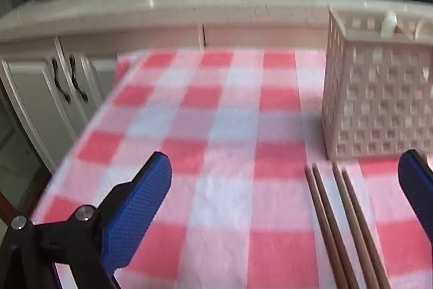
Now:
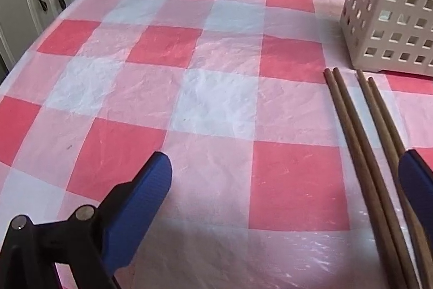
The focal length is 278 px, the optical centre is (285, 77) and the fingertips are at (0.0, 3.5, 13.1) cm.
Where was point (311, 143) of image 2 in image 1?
[293, 229]
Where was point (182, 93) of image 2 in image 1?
[196, 196]
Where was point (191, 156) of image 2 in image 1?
[206, 242]
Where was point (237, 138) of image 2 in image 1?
[237, 228]
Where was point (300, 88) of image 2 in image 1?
[286, 185]
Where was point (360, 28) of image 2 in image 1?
[330, 132]
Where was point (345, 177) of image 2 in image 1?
[318, 251]
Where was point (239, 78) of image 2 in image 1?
[238, 181]
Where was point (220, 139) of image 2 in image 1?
[226, 230]
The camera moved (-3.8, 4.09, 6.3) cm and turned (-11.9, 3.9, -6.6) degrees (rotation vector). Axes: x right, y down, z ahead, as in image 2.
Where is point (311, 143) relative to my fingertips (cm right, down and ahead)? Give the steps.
In image 1: (293, 229)
Lens distortion: large, but it mostly cancels out here
Without the rotation = (293, 229) rotated by (11.9, -3.9, 6.6) degrees = (261, 160)
Parallax in x = 261 - 311 = -50 px
Pixels from centre = 261 - 285 = -24 px
Depth = (focal length * move right - pixels from centre * move ahead) / parallax = (278 * (-3.8) - (-24) * 6.3) / (-50) = (-1056.4 - (-151.2)) / (-50) = -905.2 / (-50) = 18.1 cm
Right of the camera = (x - centre x) * depth / focal length = (311 - 285) * 18.1 / 278 = 1.7 cm
Down from the camera = (y - centre y) * depth / focal length = (143 - 77) * 18.1 / 278 = 4.3 cm
Offset = (right, down, depth) - fingertips = (1.7, 4.3, 18.1) - (0.0, 3.5, 13.1) = (1.7, 0.8, 5.0) cm
Would closing now pinch that exact spot? no
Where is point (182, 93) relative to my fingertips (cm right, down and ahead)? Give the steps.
In image 1: (196, 196)
Lens distortion: too large to triangulate
Depth by eye: about 18.8 cm
Right of the camera: about -7.3 cm
Down from the camera: about 1.1 cm
Offset = (right, down, depth) - fingertips = (-7.3, 1.1, 18.8) - (0.0, 3.5, 13.1) = (-7.3, -2.4, 5.7) cm
Would closing now pinch that exact spot? no
